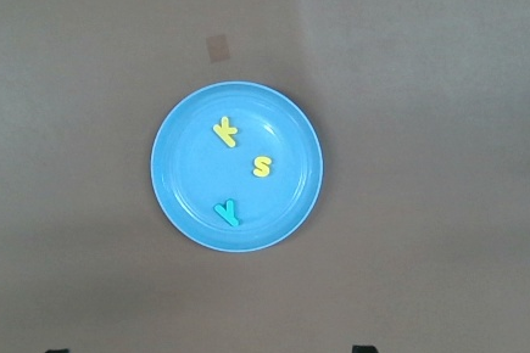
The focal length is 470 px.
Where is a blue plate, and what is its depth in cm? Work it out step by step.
Pixel: (185, 174)
Endpoints: (150, 166), (323, 166)
Size in pixels = 323 - 150 = 173 px
Actual size ≈ 19.9 cm
Distance from the camera = focal length · actual size / size in pixels = 470 · 19.9 / 173 = 54.1 cm
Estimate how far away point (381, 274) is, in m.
0.57
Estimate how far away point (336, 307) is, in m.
0.58
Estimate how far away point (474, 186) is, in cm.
56.0
